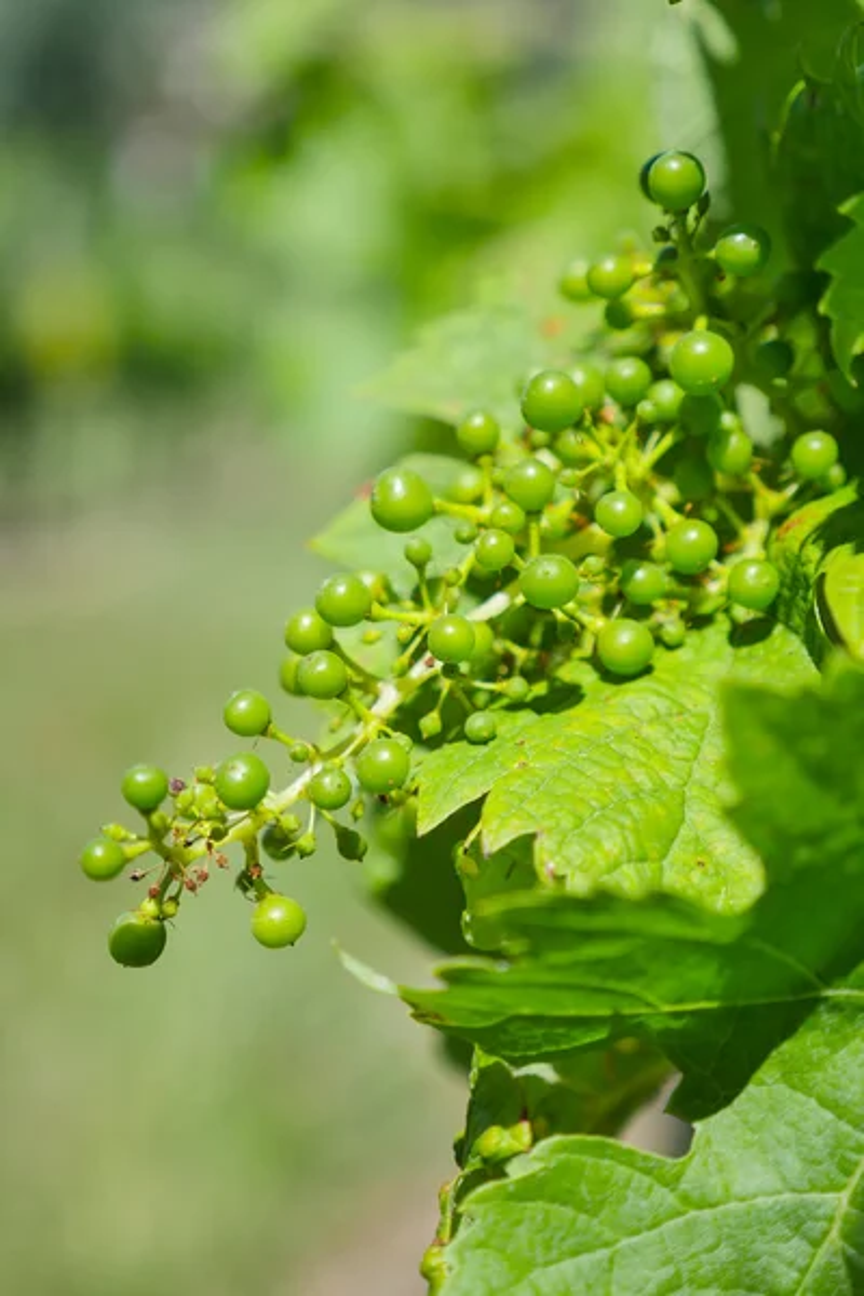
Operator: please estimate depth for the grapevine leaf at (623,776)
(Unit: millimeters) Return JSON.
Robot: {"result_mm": 261}
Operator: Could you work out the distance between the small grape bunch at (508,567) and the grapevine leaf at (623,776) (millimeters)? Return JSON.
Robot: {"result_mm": 32}
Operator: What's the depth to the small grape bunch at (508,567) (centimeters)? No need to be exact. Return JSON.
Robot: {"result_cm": 28}
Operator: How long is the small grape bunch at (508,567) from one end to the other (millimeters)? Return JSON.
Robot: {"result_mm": 108}
